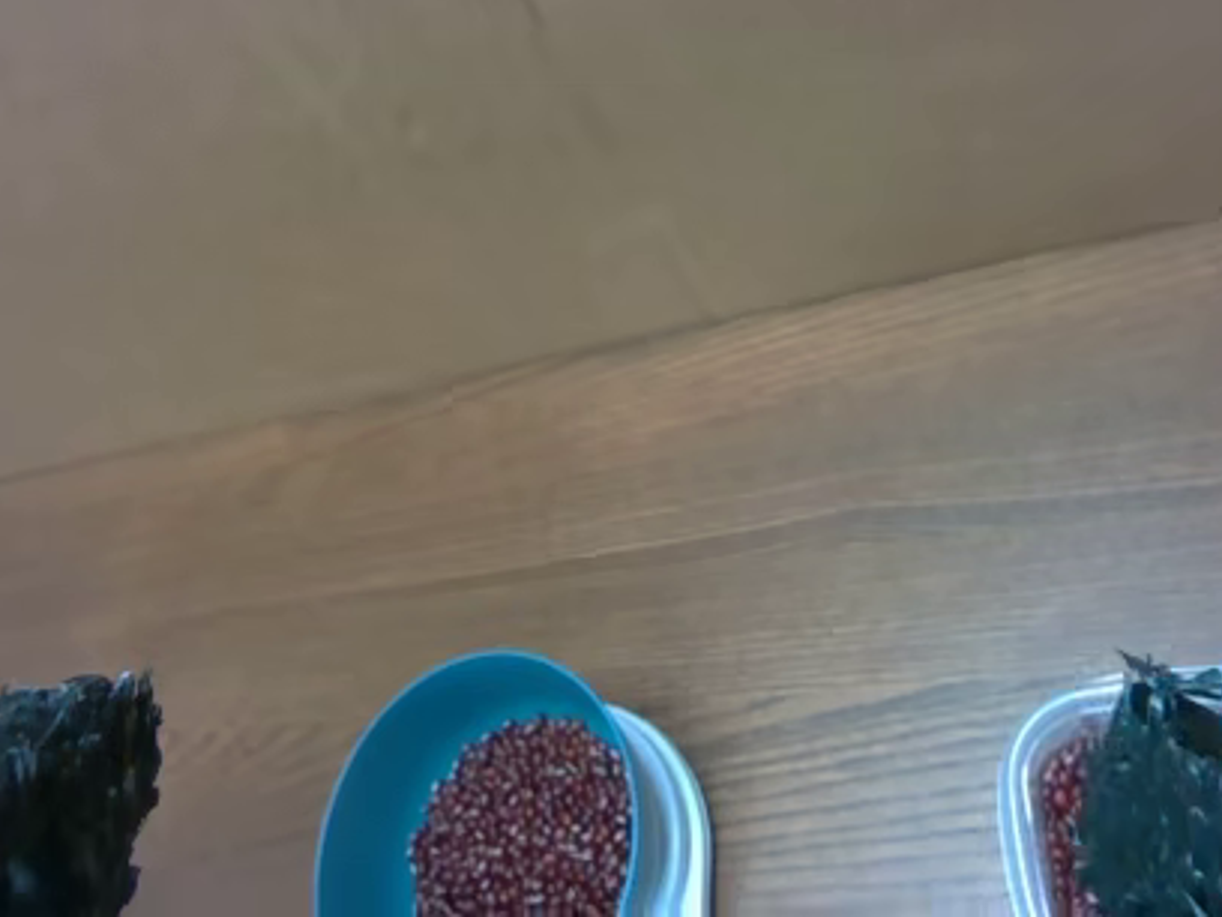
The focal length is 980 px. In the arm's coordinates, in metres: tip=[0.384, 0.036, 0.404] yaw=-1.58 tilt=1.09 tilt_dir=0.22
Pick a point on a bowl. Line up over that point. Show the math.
Bowl: pixel (486, 690)
Where the gripper would land: below the image
Error right in the image ≈ -0.228 m
Error up in the image ≈ 0.127 m
Image right, in the arm's axes = (cos(yaw), sin(yaw)) = (cos(-1.58), sin(-1.58)) = (-0.009, -1.000)
Image up, in the arm's axes = (-sin(yaw), cos(yaw)) = (1.000, -0.009)
Move = error right · image right + error up · image up = -0.228 · (-0.009, -1.000) + 0.127 · (1.000, -0.009) = (0.129, 0.227) m
Target = tip + move = (0.384, 0.036) + (0.129, 0.227) = (0.513, 0.263) m
Length of the move = √(0.129² + 0.227²) = 0.261 m
Lined up already (within 0.02 m)? 0.261 ≥ 0.02, so no
